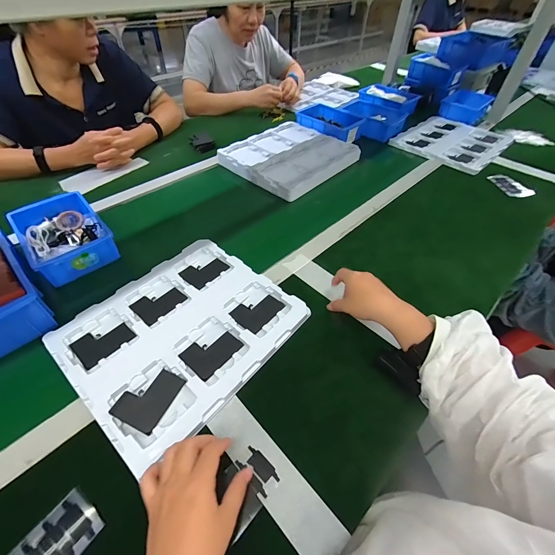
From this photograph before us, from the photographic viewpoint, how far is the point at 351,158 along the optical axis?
2.728 feet

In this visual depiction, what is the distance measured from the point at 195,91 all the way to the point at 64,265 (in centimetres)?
83.8

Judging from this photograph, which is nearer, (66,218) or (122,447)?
(122,447)

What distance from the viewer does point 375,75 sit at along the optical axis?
1.527m

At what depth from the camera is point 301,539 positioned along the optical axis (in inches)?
12.07

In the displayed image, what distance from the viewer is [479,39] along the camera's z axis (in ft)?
3.942

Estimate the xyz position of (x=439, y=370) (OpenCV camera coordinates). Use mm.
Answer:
(189, 109, 342)

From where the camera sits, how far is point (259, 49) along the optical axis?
1.172 metres

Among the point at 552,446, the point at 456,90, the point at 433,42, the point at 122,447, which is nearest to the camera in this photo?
the point at 552,446

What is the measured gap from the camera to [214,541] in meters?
0.256

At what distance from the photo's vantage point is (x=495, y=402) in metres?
0.318

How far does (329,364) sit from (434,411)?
0.142 meters

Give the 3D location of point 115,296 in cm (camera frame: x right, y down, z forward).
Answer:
(-28.0, 3.2, 50.6)

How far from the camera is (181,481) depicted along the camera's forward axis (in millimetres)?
278

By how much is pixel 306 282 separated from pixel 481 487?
35.9 centimetres

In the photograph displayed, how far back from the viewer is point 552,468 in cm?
24.3

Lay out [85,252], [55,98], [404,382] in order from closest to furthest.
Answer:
[404,382] → [85,252] → [55,98]

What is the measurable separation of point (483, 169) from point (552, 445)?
2.594 feet

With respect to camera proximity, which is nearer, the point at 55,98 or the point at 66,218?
the point at 66,218

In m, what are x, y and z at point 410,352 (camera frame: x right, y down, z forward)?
(0.177, 0.099, 0.387)

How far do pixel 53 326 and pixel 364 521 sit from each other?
51.9 cm

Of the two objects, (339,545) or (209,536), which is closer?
(209,536)

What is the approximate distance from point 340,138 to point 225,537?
0.960 meters
